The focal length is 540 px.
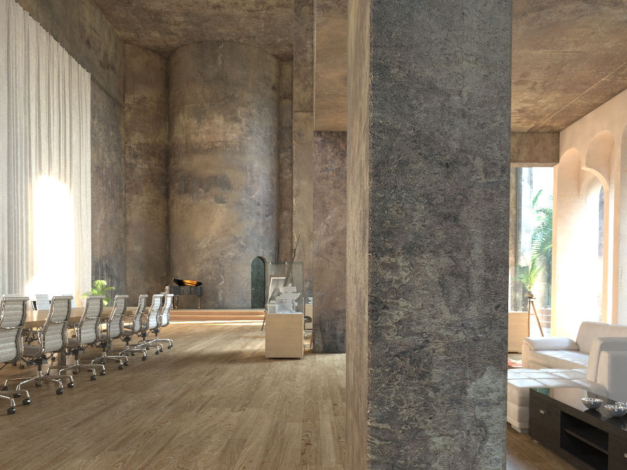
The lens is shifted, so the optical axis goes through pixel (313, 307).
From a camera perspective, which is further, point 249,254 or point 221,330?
point 249,254

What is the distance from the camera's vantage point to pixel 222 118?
2259 centimetres

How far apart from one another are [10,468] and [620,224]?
773 cm

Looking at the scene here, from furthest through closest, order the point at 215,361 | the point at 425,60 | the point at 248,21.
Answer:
the point at 248,21 > the point at 215,361 > the point at 425,60

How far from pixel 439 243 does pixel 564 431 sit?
2.36m

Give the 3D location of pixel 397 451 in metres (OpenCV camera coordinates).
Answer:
(0.27, 0.46, 1.72)

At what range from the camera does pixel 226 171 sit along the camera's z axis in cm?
2267

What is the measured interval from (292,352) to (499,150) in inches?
275

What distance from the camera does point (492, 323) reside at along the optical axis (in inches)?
67.3

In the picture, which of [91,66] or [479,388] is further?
[91,66]

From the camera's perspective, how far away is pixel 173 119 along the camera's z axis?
23570mm

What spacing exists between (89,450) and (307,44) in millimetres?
15491

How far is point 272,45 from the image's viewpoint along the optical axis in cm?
2291

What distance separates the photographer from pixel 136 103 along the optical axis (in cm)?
2303

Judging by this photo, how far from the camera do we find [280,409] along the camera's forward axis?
489cm

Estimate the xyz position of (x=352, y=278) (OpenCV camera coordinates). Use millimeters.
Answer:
(172, -129, 2349)

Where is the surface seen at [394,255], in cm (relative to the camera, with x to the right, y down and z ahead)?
(25, -17, 170)

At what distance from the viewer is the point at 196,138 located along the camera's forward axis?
74.6ft

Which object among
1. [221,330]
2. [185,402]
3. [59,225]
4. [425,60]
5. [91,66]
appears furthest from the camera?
[91,66]

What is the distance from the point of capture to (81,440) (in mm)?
3863

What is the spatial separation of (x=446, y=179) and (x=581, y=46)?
18.7ft

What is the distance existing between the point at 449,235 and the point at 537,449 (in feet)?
8.39

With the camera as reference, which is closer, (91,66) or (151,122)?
(91,66)
